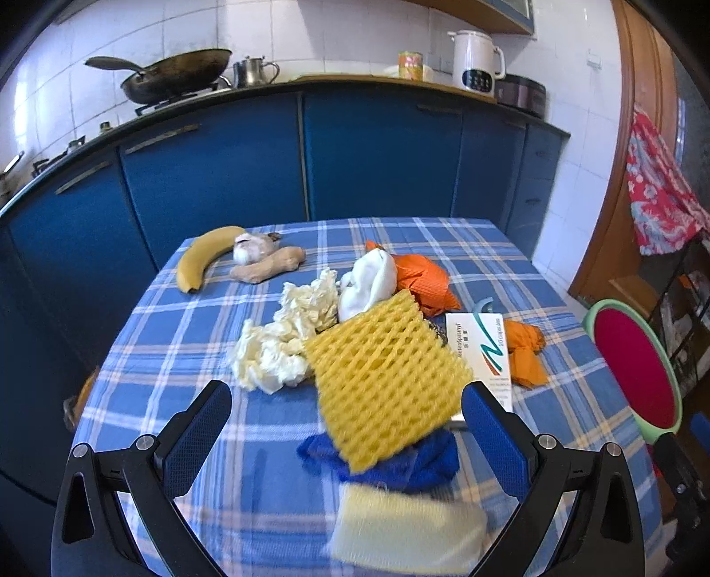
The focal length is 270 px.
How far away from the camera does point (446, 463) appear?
5.42 inches

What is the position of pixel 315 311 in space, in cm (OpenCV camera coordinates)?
(-2.7, 0.6, 21.6)

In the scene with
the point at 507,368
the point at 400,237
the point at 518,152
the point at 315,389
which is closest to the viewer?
the point at 507,368

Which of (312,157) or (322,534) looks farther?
(312,157)

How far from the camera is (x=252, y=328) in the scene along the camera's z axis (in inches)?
7.86

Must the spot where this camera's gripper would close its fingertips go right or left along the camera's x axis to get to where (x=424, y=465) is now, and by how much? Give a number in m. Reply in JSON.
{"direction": "right", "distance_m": 0.044}

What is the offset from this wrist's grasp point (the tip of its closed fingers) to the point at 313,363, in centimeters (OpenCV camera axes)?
(-2.0, 0.0, 2.4)

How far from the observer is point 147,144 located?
344mm

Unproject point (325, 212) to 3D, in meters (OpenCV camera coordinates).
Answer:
(-0.056, -0.216, 0.627)

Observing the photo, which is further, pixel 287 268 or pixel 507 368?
pixel 287 268

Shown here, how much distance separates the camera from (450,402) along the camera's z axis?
12.5 cm

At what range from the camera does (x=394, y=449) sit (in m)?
0.119

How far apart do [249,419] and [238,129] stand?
0.508 m

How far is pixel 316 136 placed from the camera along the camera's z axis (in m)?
0.498

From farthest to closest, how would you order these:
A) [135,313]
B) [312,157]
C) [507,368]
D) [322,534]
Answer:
[312,157], [135,313], [507,368], [322,534]

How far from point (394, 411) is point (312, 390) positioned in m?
0.092

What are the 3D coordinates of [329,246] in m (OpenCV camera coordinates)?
(-0.027, -0.076, 0.360)

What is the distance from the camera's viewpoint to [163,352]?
0.744ft

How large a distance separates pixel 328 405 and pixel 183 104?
21.67 inches

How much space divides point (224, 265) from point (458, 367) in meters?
0.319

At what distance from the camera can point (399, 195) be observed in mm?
685

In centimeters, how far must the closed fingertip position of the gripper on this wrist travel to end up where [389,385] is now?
2.3

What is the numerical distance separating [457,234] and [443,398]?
0.333 meters

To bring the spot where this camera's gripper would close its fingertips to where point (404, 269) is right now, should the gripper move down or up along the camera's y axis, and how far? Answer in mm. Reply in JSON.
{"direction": "up", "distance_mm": 64}

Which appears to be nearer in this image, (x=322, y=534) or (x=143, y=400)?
(x=322, y=534)

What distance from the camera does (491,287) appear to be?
290 millimetres

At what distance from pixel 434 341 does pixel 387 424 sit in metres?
0.052
